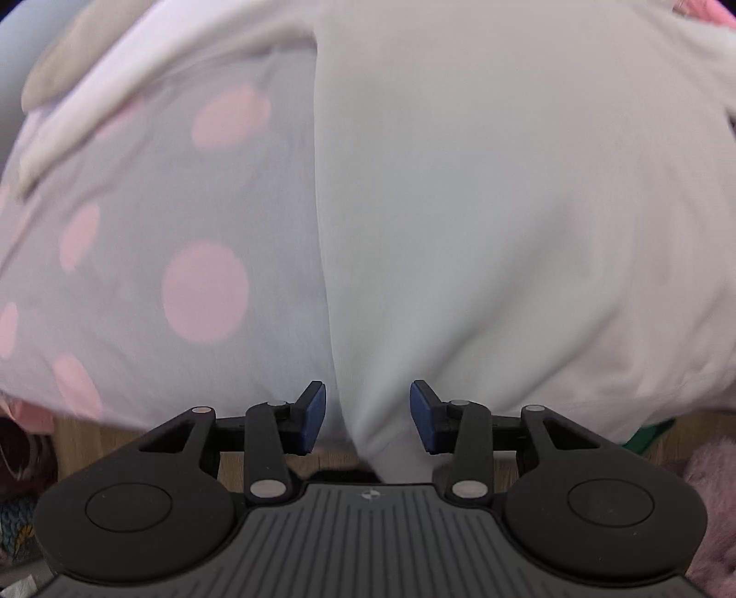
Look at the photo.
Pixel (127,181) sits 23.8cm from the camera.
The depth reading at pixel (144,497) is 4.8cm.
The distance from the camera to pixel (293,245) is 21.5cm.
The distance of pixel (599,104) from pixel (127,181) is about 44.3cm.
